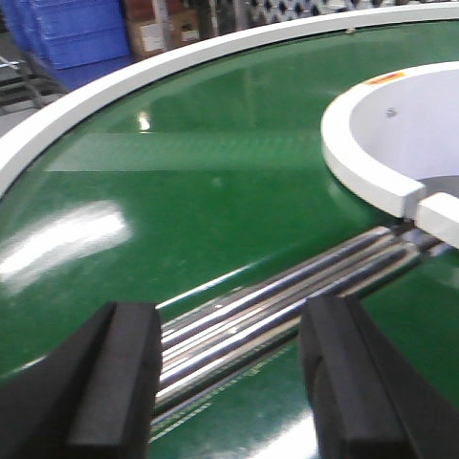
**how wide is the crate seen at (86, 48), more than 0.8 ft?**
No

